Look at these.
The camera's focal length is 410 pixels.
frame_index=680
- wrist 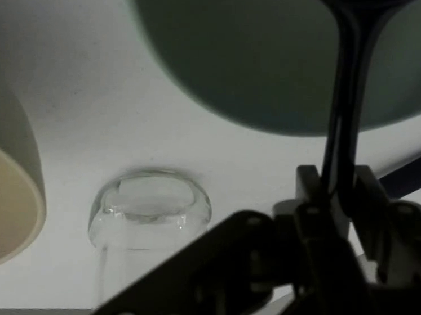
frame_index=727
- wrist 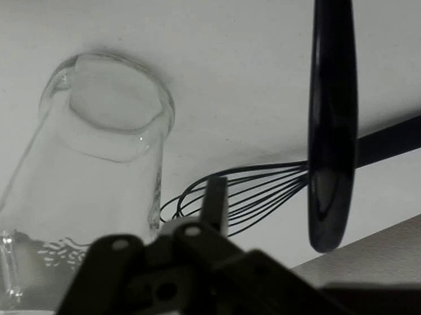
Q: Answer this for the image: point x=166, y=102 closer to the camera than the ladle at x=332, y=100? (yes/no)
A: no
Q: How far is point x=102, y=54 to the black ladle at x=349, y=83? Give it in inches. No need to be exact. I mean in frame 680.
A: 5 inches
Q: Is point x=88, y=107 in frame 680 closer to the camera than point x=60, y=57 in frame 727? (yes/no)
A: yes
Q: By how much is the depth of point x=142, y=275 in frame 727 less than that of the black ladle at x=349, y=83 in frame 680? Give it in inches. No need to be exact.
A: 1 inch
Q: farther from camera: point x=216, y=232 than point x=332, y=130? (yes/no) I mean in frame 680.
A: no
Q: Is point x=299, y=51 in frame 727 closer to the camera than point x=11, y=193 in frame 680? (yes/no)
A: no
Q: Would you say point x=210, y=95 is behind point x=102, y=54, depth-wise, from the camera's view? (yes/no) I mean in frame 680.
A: no
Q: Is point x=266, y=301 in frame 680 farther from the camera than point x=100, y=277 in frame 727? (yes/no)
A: yes
